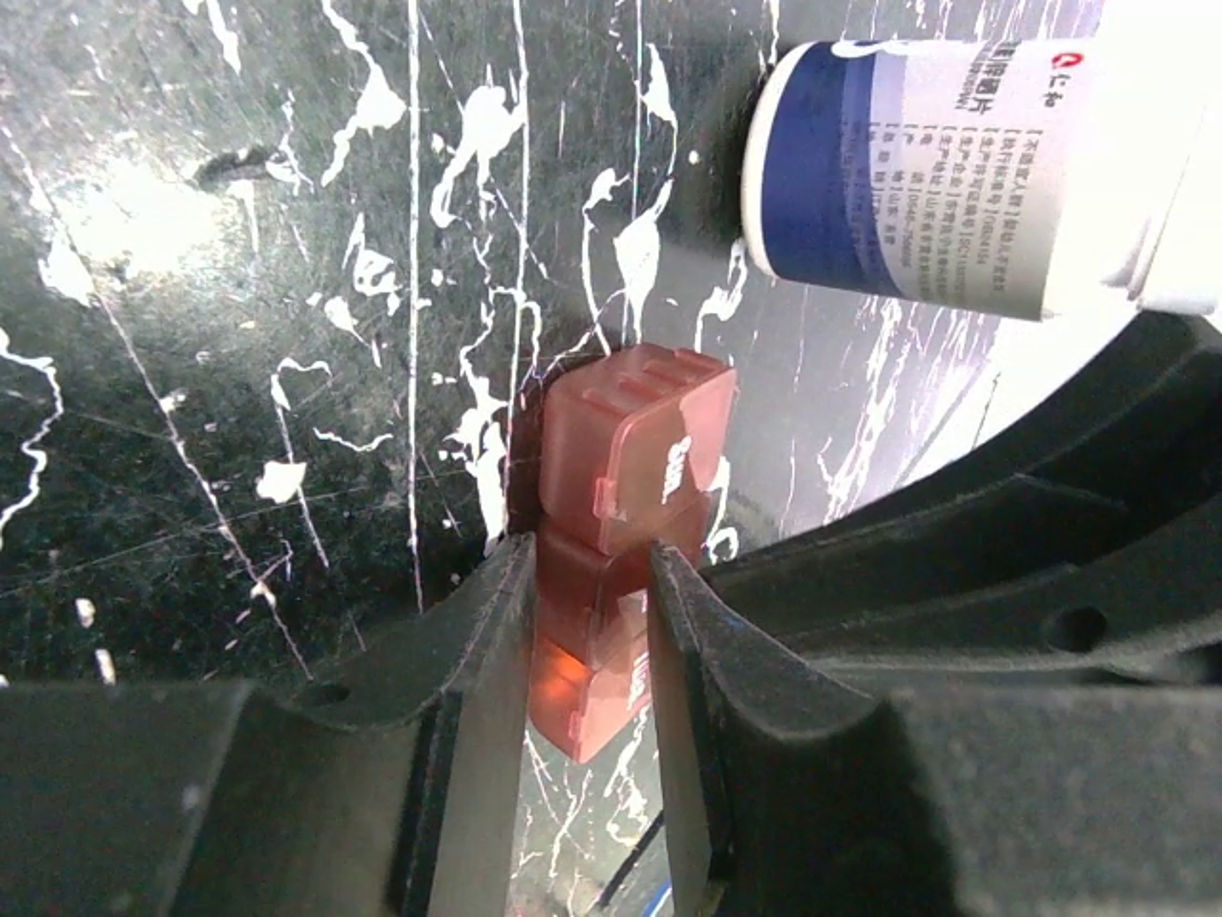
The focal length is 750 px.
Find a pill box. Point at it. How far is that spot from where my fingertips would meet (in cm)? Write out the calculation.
Where the fingertips would meet: at (587, 556), depth ~ 14.9 cm
Pill box: at (631, 449), depth ~ 12.5 cm
Forward = object depth - fingertip depth = 12.5 - 14.9 = -2.4 cm
Right of the fingertips ~ 0.8 cm
Down from the fingertips ~ -2.1 cm
Distance = sqrt(forward**2 + right**2 + down**2) = sqrt((-2.4)**2 + 0.8**2 + (-2.1)**2) = 3.3 cm
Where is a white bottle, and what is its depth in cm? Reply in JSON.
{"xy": [936, 172], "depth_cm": 13.0}
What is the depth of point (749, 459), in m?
0.237
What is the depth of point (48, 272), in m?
0.070
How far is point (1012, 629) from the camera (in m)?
0.126
